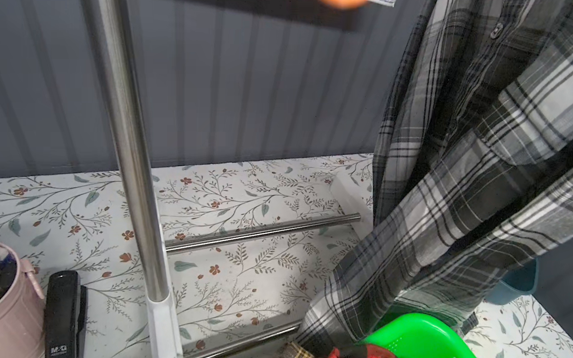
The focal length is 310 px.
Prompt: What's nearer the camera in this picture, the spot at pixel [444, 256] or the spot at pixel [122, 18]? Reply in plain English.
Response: Going with the spot at pixel [122, 18].

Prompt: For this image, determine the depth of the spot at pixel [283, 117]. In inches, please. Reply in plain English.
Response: Looks like 25.8 inches.

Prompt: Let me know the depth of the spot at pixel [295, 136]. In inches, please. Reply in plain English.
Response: Looks like 27.5 inches.

